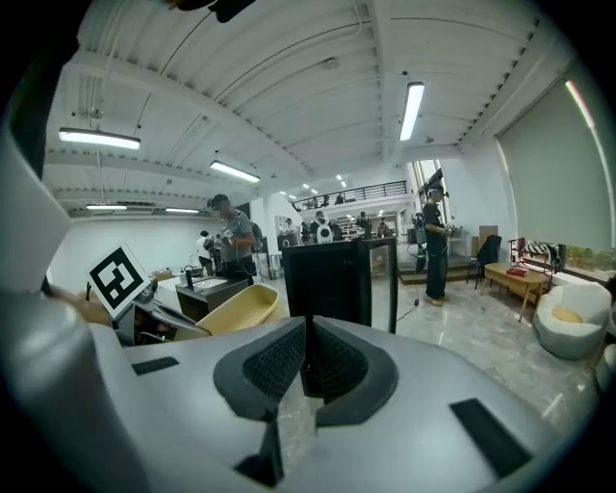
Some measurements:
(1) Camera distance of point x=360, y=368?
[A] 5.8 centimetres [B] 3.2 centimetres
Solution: [A]
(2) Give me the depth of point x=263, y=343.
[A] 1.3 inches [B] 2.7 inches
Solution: [B]
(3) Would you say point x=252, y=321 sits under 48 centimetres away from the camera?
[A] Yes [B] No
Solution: [A]
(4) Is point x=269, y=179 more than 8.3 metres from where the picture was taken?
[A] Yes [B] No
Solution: [B]
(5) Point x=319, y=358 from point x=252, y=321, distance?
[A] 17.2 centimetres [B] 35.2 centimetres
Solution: [A]
